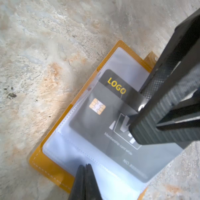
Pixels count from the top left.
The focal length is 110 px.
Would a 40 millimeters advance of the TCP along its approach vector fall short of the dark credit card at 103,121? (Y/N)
N.
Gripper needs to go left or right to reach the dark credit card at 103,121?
right
